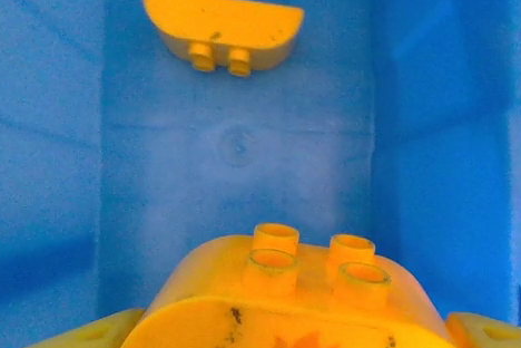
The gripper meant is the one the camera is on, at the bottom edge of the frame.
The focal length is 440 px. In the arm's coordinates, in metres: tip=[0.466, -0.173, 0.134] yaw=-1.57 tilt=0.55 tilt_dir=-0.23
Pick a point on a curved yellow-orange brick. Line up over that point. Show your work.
Curved yellow-orange brick: pixel (224, 23)
Where the gripper would land: (301, 339)
Gap right in the picture ≈ -0.020 m
Gap up in the picture ≈ 0.102 m
Picture right, in the arm's axes = (cos(yaw), sin(yaw)) = (cos(-1.57), sin(-1.57)) = (0.001, -1.000)
Picture up, in the arm's axes = (-sin(yaw), cos(yaw)) = (1.000, 0.001)
Move = gap right · picture right + gap up · picture up = -0.020 · (0.001, -1.000) + 0.102 · (1.000, 0.001) = (0.102, 0.020) m
Target = tip + move = (0.466, -0.173) + (0.102, 0.020) = (0.568, -0.153) m
Length of the move = √(0.102² + 0.020²) = 0.104 m
Already lined up (within 0.02 m)? 0.104 ≥ 0.02, so no
